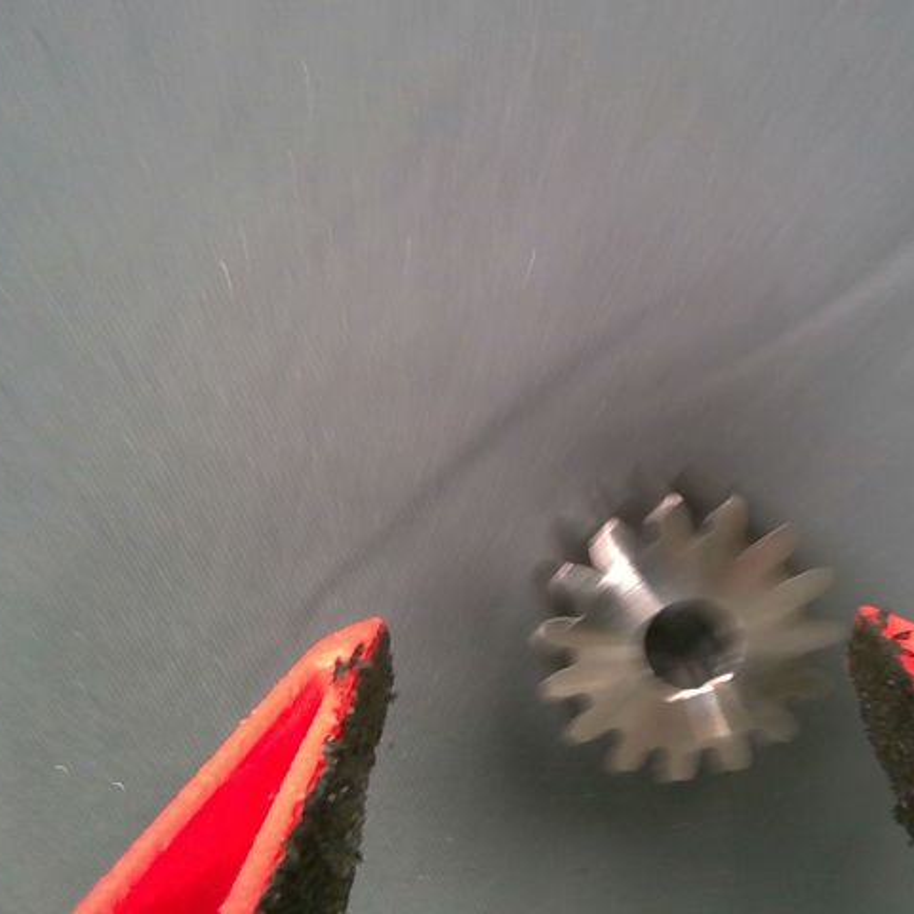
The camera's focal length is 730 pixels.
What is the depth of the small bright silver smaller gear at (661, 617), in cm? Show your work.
Physical size ≈ 5.5 cm
Opposite edges: (589, 545), (784, 740)
Size in the image = sqrt((784 - 589)^2 + (740 - 545)^2) = 276 px
Distance = focal length * physical size / size in the image = 730 * 5.5 / 276 = 14.5 cm
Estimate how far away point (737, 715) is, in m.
0.14
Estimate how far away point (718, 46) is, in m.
0.14
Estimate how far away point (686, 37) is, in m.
0.14
